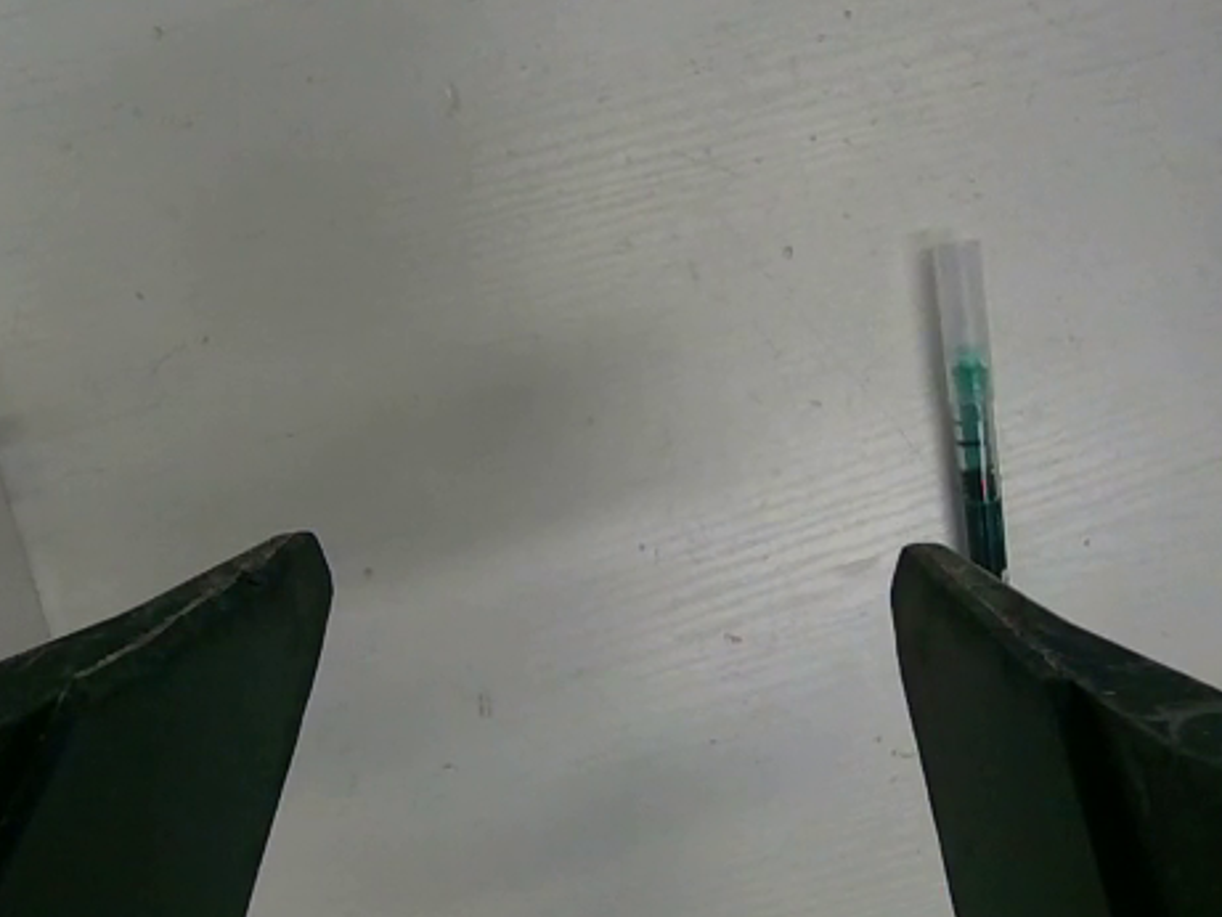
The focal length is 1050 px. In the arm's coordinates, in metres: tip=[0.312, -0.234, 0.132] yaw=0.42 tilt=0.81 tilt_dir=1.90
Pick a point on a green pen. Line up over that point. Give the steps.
Green pen: at (971, 425)
Going straight down, the gripper lands at: (579, 477)
Error right in the image ≈ 0.099 m
Error up in the image ≈ 0.014 m
Image right, in the arm's axes = (cos(yaw), sin(yaw)) = (cos(0.42), sin(0.42)) = (0.913, 0.408)
Image up, in the arm's axes = (-sin(yaw), cos(yaw)) = (-0.408, 0.913)
Move = error right × image right + error up × image up = 0.099 × (0.913, 0.408) + 0.014 × (-0.408, 0.913) = (0.085, 0.053) m
Goal = tip + move = (0.312, -0.234) + (0.085, 0.053) = (0.397, -0.181) m
Length of the move = √(0.085² + 0.053²) = 0.100 m
Lined up before moving (within 0.02 m)? 0.100 ≥ 0.02, so no
